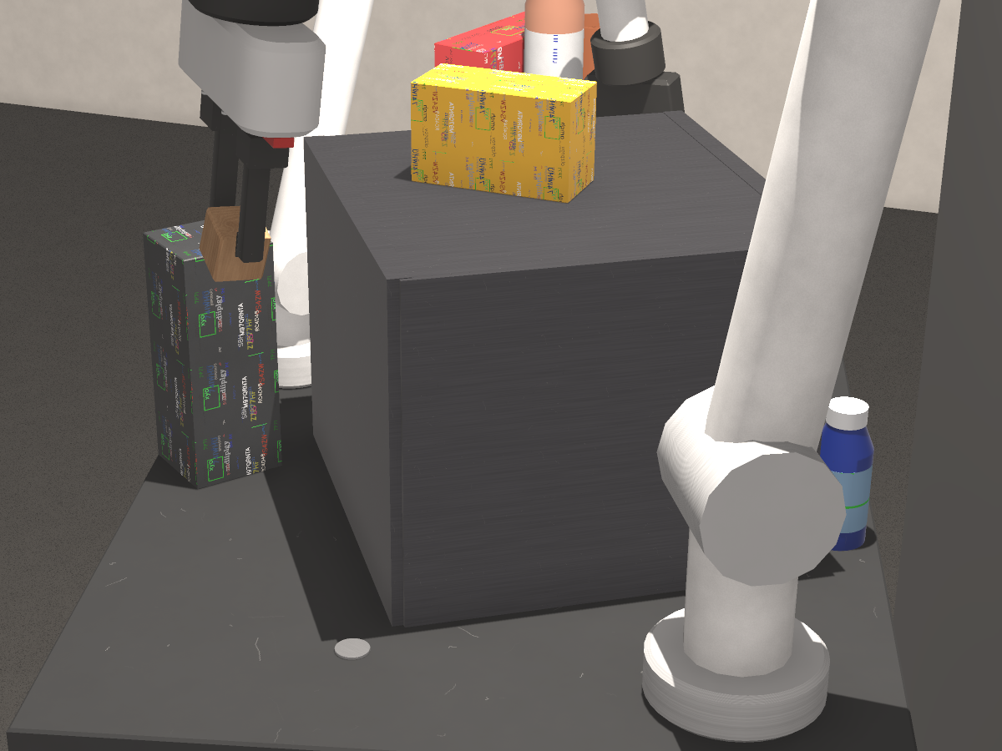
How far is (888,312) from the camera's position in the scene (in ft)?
13.77

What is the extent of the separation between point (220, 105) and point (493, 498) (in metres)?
0.40

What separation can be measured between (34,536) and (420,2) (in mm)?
2235

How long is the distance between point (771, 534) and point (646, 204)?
0.30 metres

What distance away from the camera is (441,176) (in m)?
1.40

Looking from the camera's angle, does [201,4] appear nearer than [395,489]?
Yes

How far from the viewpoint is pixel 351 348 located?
1.39 m

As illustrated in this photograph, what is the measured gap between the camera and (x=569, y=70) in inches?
76.28

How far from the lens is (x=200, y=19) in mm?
1028

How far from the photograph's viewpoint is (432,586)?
1327 mm

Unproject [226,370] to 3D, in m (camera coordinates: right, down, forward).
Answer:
(-0.212, -0.004, 1.492)

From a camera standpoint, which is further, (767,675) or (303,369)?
(303,369)

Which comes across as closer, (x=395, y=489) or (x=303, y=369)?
(x=395, y=489)

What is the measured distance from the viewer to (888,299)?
4268 millimetres

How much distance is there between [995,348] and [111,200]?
10.988 ft

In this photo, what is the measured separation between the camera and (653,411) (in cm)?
131.7

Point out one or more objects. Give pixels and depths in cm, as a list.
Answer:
- cube (225, 246): 105.5 cm
- bottle (849, 464): 140.9 cm

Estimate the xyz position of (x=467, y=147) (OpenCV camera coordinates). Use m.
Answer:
(-0.024, -0.163, 1.379)
